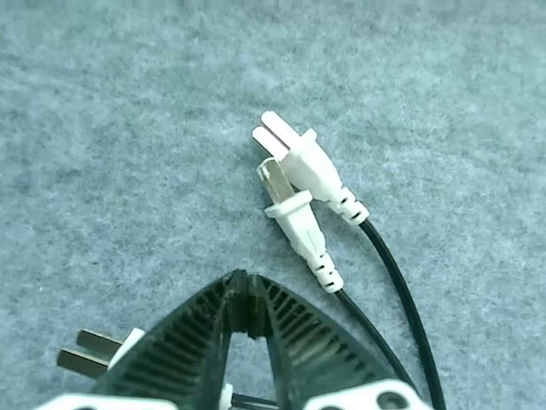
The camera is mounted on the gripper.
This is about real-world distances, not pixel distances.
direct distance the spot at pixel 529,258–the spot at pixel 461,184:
1.6 in
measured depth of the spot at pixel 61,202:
5.3 in
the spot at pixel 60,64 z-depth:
5.6 in
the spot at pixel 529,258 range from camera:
6.2 in
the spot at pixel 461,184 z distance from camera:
6.3 in
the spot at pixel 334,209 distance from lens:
5.6 in
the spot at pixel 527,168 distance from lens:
6.6 in
